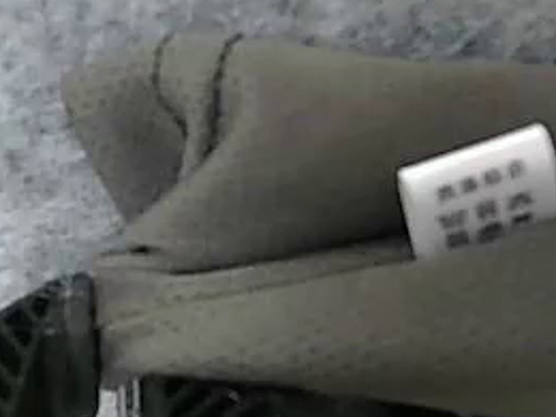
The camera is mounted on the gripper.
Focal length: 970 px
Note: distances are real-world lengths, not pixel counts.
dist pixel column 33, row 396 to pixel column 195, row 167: 3.1 cm
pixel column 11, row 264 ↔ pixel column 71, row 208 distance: 1.1 cm
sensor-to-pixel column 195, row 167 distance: 10.7 cm
